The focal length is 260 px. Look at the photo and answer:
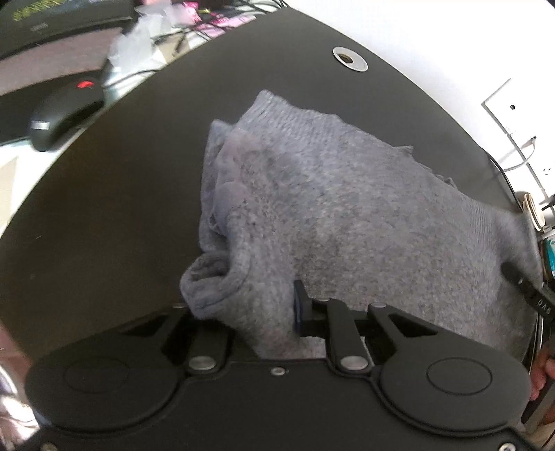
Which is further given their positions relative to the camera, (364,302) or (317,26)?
(317,26)

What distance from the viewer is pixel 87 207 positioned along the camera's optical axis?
0.506ft

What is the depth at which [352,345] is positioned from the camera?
67mm

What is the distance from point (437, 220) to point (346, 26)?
0.370 metres

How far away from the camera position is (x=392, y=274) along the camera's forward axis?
0.187 meters

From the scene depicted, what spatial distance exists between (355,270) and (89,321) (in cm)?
19.2

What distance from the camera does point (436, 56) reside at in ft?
0.984

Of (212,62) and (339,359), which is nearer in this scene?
(339,359)

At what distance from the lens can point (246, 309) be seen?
0.087 m

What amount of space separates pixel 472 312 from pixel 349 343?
22.6cm

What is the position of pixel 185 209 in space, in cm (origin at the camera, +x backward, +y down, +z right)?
(-17.8, -1.6, -6.7)

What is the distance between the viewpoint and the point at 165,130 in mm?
191

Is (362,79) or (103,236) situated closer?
(103,236)

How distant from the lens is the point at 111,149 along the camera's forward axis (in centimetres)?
17.3

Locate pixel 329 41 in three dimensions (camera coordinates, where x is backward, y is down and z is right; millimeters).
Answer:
(-312, -291, 78)

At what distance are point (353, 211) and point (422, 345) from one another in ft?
0.472

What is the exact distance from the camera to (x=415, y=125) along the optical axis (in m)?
0.299

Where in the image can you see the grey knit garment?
(340, 207)
